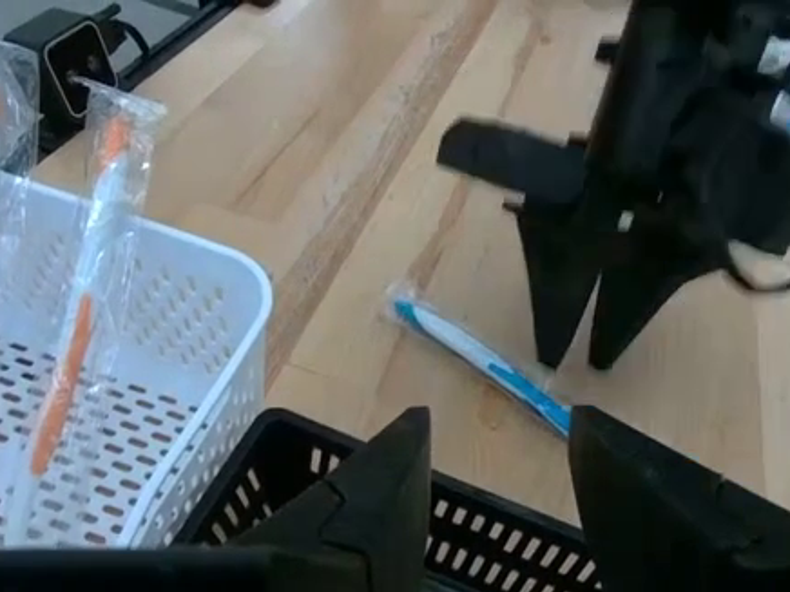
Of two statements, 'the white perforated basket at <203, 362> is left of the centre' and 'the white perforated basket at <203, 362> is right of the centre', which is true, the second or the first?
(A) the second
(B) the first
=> B
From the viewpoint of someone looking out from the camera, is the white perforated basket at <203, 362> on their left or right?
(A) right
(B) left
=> B
